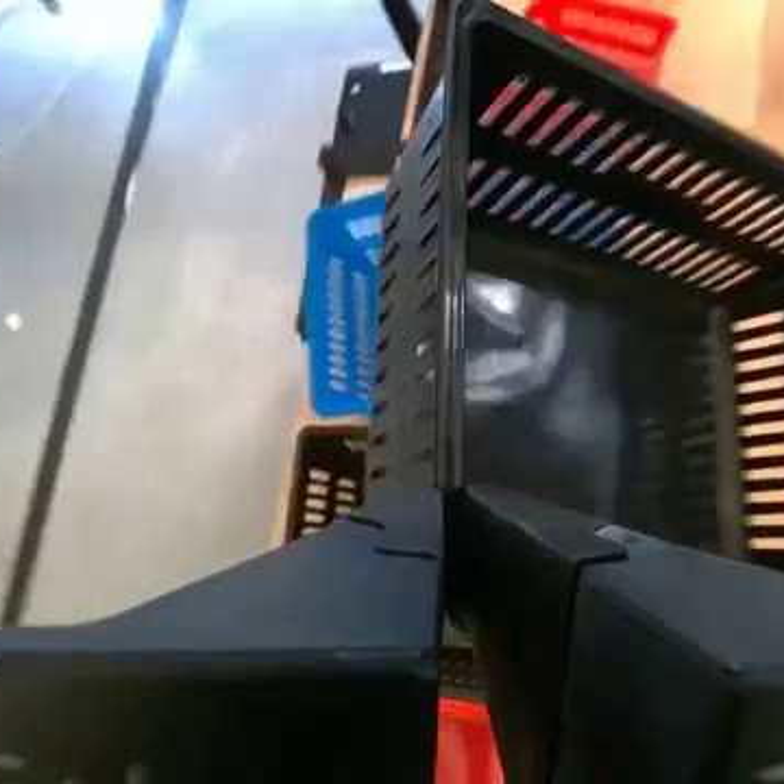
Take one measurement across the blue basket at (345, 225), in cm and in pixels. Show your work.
Physical span ≈ 11.6 cm
Opposite edges: (332, 417), (347, 202)
Span in pixels = √((347 - 332)² + (417 - 202)²) = 216 px
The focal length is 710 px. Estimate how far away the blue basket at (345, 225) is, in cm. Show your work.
Distance from the camera = focal length × physical span / span in pixels = 710 × 11.6 / 216 = 38.1 cm
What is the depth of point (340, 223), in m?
0.376
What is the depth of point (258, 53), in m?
1.754
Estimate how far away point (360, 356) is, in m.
0.365
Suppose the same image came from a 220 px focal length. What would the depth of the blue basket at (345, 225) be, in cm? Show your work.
Distance from the camera = focal length × physical span / span in pixels = 220 × 11.6 / 216 = 11.8 cm
